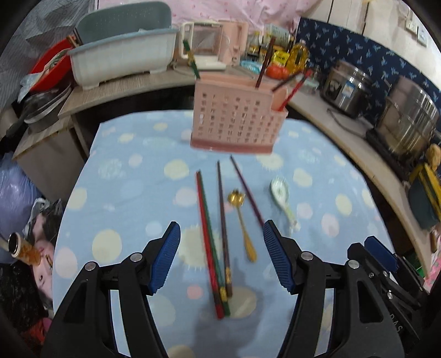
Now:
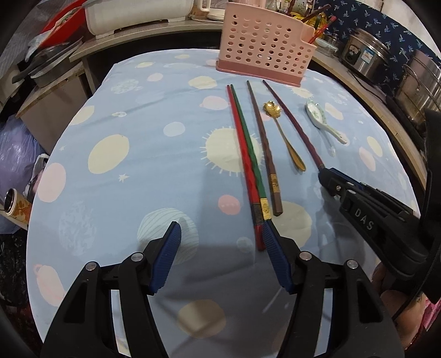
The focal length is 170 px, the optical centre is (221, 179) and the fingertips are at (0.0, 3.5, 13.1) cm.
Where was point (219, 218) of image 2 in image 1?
[187, 302]
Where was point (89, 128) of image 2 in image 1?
[85, 217]
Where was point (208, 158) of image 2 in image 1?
[179, 256]
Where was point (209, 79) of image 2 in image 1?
[182, 165]
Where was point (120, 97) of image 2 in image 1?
[107, 185]
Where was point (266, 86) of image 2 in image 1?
[234, 166]
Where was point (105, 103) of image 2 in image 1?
[95, 191]
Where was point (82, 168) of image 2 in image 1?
[88, 253]
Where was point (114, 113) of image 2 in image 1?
[105, 205]
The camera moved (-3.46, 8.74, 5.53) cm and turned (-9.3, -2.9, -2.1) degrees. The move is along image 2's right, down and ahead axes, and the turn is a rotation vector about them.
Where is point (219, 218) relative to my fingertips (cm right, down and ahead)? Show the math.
Same point in image 1: (187, 302)
Lens distortion: too large to triangulate
Depth ≈ 13.6 cm
Right of the camera = (x − centre x) × depth ÷ focal length = (219 − 221) × 13.6 ÷ 170 = -0.2 cm
Down from the camera = (y − centre y) × depth ÷ focal length = (218 − 179) × 13.6 ÷ 170 = 3.1 cm
From the fingertips = (right, down, depth) − fingertips = (-0.2, 3.1, 13.6) − (0.0, 3.5, 13.1) = (-0.2, -0.4, 0.5) cm
Would closing now pinch that exact spot? maybe
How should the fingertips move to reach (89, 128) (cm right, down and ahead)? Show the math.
Same point in image 1: (85, 217)
Lens distortion: too large to triangulate
Depth ≈ 16.8 cm
Right of the camera ≈ -17.5 cm
Down from the camera ≈ -6.7 cm
From the fingertips = (right, down, depth) − fingertips = (-17.5, -6.7, 16.8) − (0.0, 3.5, 13.1) = (-17.5, -10.2, 3.7) cm
Would closing now pinch that exact spot? no
